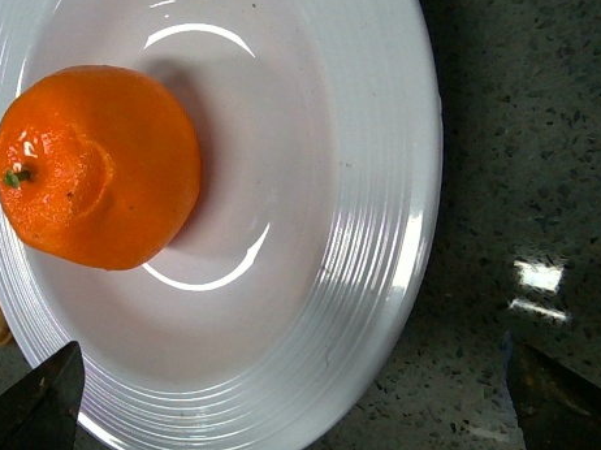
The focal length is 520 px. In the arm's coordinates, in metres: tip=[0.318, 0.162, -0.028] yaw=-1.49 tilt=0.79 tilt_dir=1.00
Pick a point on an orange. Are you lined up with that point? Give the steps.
Orange: at (99, 160)
Spot straight below the gripper: (374, 318)
Error right in the picture ≈ -0.079 m
Error up in the picture ≈ 0.042 m
Picture right, in the arm's axes = (cos(yaw), sin(yaw)) = (cos(-1.49), sin(-1.49)) = (0.081, -0.997)
Picture up, in the arm's axes = (-sin(yaw), cos(yaw)) = (0.997, 0.081)
Move = error right × picture right + error up × picture up = -0.079 × (0.081, -0.997) + 0.042 × (0.997, 0.081) = (0.035, 0.082) m
Goal = tip + move = (0.318, 0.162) + (0.035, 0.082) = (0.353, 0.244) m
Length of the move = √(0.035² + 0.082²) = 0.089 m
Lined up (within 0.02 m)? 0.089 ≥ 0.02, so no
